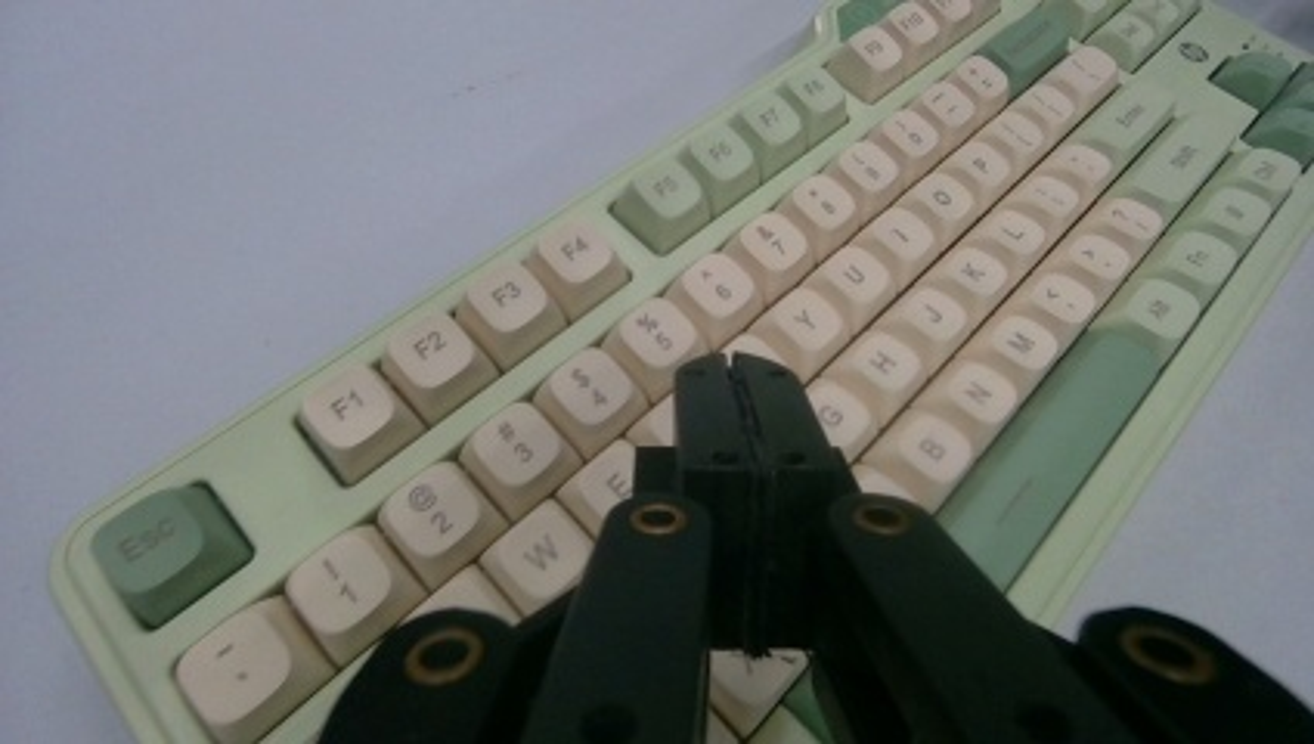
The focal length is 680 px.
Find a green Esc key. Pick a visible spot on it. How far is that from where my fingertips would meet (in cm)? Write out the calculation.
Where the fingertips would meet: at (714, 417), depth ~ 11.4 cm
Green Esc key: at (171, 547), depth ~ 11.3 cm
Forward = object depth - fingertip depth = 11.3 - 11.4 = -0.1 cm
Right of the fingertips ~ -9.2 cm
Down from the fingertips ~ 2.2 cm
Distance = sqrt(forward**2 + right**2 + down**2) = sqrt((-0.1)**2 + (-9.2)**2 + 2.2**2) = 9.5 cm
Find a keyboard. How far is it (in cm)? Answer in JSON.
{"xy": [983, 221], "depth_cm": 17.6}
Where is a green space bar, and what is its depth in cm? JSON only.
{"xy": [1014, 491], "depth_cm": 13.5}
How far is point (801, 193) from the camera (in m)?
0.17
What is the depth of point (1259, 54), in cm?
21.7
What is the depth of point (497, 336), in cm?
13.9
